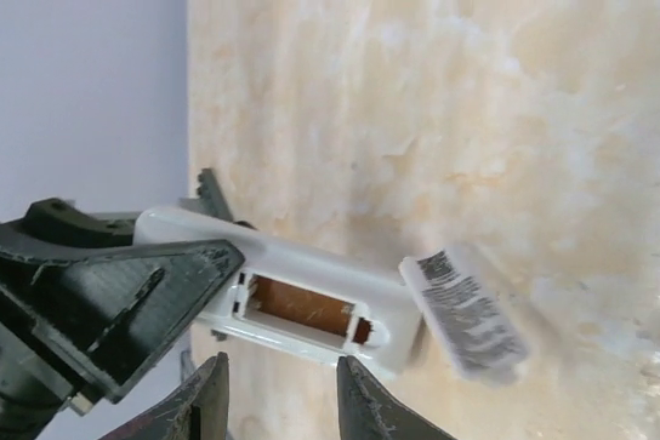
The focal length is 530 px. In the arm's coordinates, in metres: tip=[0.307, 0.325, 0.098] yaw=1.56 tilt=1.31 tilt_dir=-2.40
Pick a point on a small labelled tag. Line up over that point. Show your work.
Small labelled tag: at (468, 324)
Going straight down, the gripper lands at: (513, 347)
Error right in the picture ~ 0.006 m, after correcting for the viewing angle (in raw pixels, the point is left of the landing spot)
Error up in the picture ~ 0.010 m
Picture right, in the arm's axes = (cos(yaw), sin(yaw)) = (cos(1.56), sin(1.56)) = (0.011, 1.000)
Picture up, in the arm's axes = (-sin(yaw), cos(yaw)) = (-1.000, 0.011)
Move = error right * picture right + error up * picture up = 0.006 * (0.011, 1.000) + 0.010 * (-1.000, 0.011) = (-0.010, 0.006) m
Goal = tip + move = (0.307, 0.325) + (-0.010, 0.006) = (0.297, 0.331) m
Distance to move = sqrt((-0.010)**2 + 0.006**2) = 0.012 m
Lined up already (within 0.02 m)? 0.012 < 0.02, so yes
